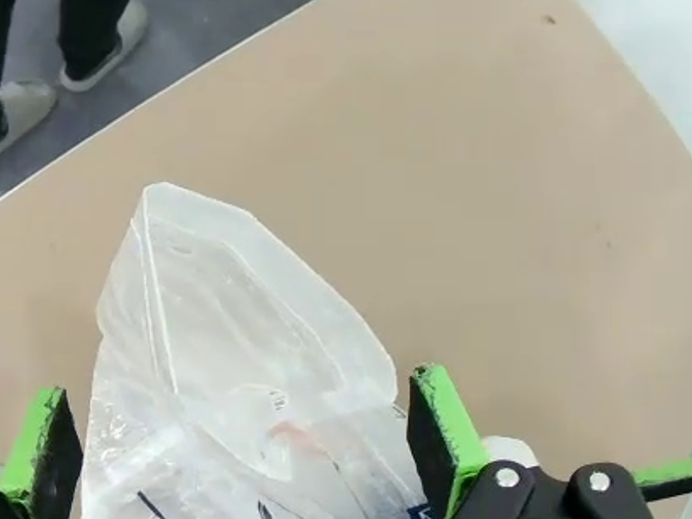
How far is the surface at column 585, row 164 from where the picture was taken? About 55.3 centimetres
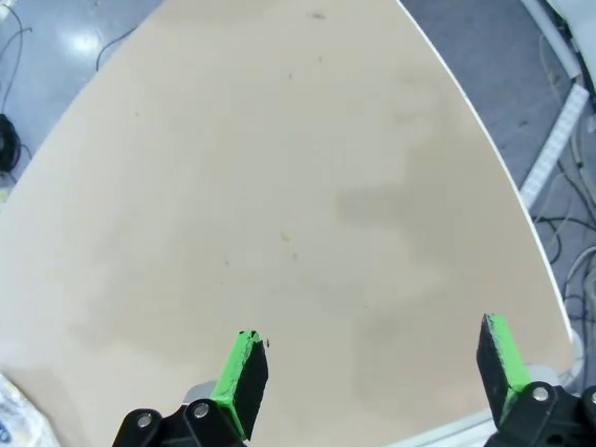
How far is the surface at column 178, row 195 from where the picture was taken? About 41.3 centimetres
